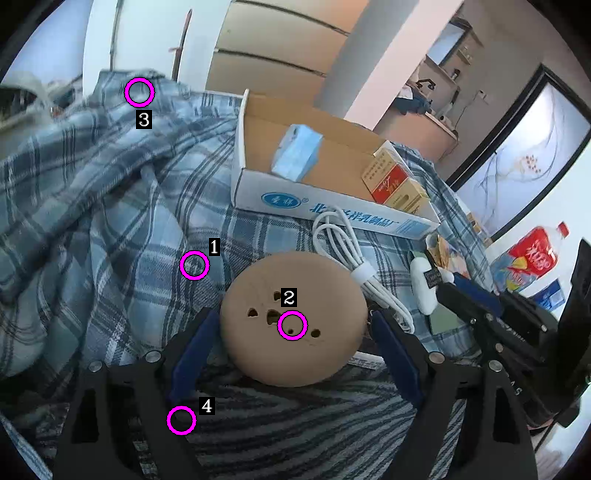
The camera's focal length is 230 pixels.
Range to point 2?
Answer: about 10.3 cm
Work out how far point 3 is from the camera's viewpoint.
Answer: about 19.1 cm
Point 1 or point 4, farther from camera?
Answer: point 1
